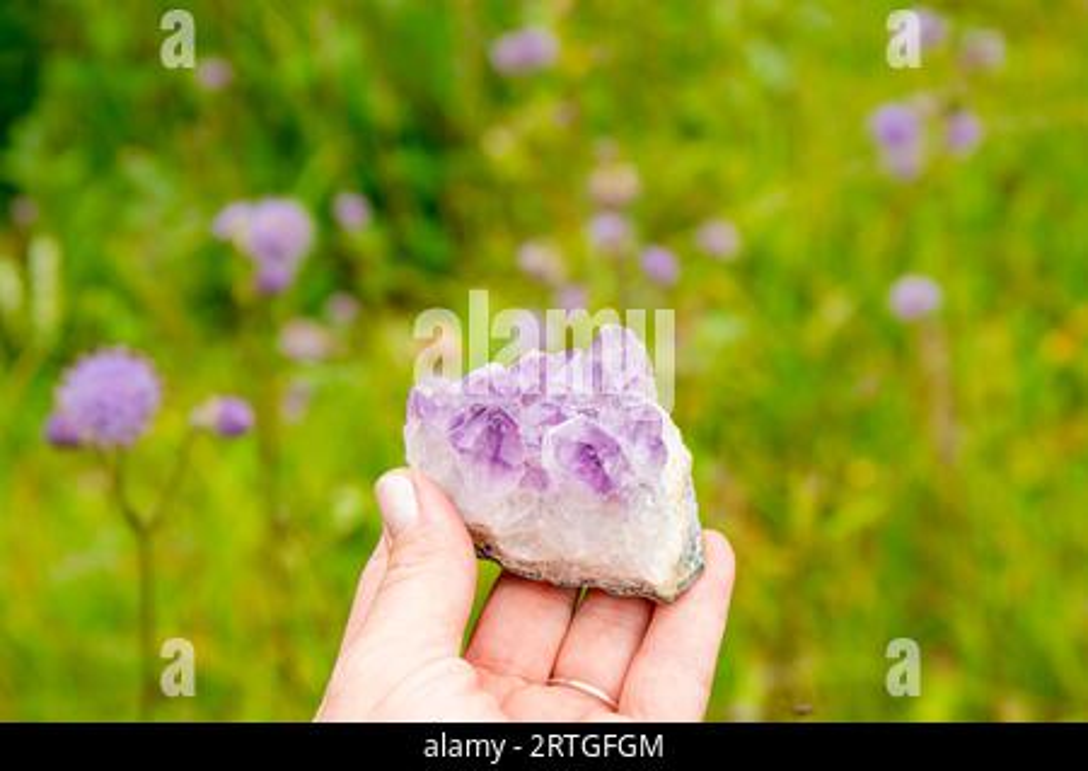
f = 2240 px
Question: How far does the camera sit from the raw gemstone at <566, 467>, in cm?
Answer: 52.5 cm

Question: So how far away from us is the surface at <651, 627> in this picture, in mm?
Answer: 554 mm

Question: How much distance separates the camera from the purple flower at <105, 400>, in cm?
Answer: 61.3 cm

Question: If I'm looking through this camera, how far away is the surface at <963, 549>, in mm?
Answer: 715 mm

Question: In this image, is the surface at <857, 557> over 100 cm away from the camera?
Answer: No

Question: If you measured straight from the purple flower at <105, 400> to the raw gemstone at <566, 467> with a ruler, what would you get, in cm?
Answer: 15.4 cm

